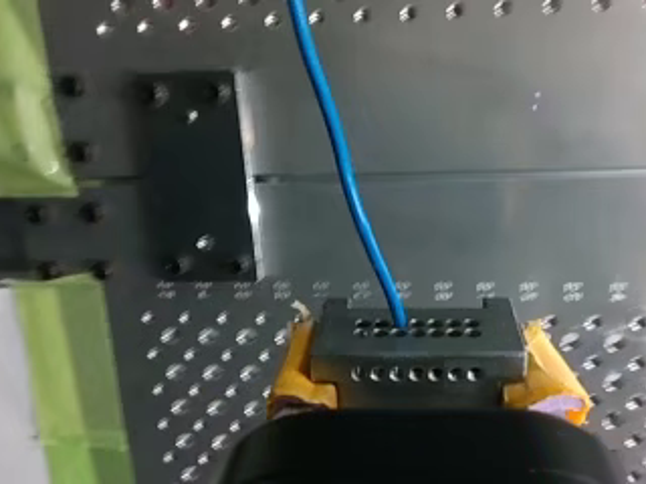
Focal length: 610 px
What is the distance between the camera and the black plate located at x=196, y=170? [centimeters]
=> Estimated at 28.5 cm.
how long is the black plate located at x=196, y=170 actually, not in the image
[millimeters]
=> It comes to about 97 mm.
